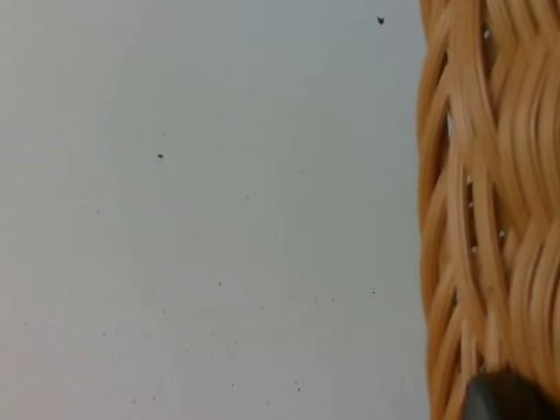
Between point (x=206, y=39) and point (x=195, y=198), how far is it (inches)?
2.0 in

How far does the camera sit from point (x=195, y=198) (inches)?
10.3 in

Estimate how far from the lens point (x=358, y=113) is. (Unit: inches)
11.4 in

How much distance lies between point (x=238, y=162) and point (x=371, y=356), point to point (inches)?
3.2 in

